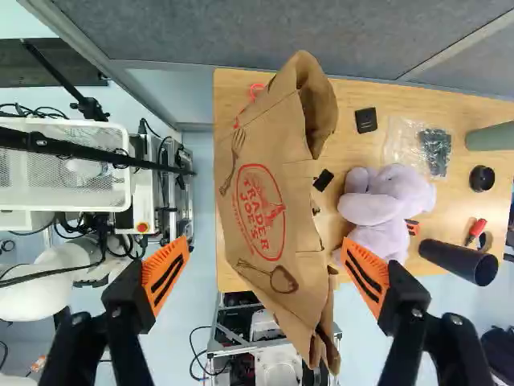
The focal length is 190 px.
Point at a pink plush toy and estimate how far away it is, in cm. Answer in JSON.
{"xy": [377, 201], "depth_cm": 43.0}
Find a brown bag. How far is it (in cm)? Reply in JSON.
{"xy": [274, 247], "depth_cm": 33.7}
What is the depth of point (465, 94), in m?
0.607
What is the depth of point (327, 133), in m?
0.241
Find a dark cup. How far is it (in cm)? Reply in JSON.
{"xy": [475, 265], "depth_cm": 47.7}
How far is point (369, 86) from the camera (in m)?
0.552
